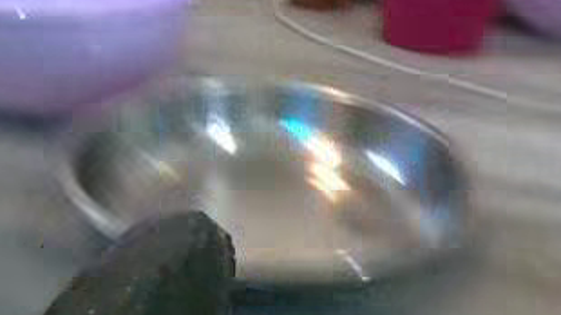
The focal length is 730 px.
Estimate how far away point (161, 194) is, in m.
0.291
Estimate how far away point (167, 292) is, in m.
0.076
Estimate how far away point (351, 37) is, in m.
0.543
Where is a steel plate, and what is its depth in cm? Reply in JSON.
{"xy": [266, 172], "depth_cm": 30.4}
